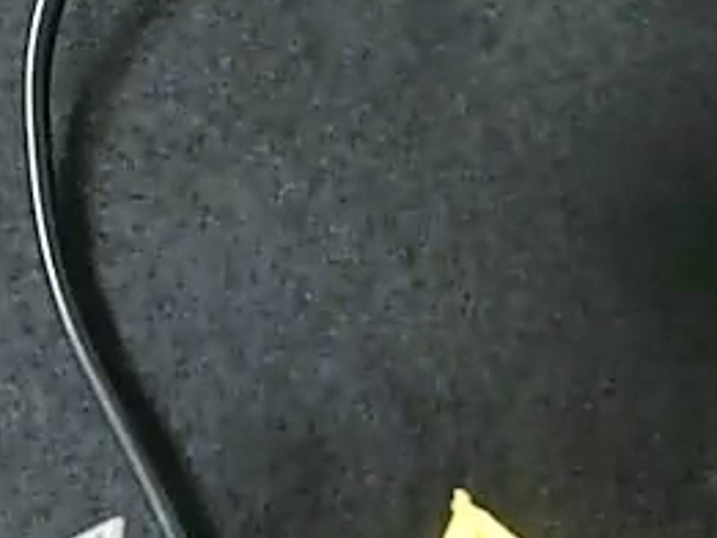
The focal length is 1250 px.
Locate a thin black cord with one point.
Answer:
(61, 275)

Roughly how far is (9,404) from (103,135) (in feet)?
0.130

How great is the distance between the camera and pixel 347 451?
0.158m

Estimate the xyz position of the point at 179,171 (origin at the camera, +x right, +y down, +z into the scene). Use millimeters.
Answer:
(-24, -13, 170)

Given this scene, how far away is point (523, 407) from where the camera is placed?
15.9 cm

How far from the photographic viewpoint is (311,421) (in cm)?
15.9

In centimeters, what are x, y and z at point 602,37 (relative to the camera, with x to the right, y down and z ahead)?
(3.2, -3.1, 17.5)

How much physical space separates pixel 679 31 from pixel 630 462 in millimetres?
58

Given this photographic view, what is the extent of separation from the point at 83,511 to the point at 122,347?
22mm

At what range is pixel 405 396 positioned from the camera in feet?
0.525

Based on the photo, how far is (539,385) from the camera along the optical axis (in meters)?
0.160

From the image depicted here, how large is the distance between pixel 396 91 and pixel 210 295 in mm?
38

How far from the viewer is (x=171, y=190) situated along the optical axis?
0.556ft

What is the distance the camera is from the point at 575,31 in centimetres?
17.5

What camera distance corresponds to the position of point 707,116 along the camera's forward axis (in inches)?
6.74
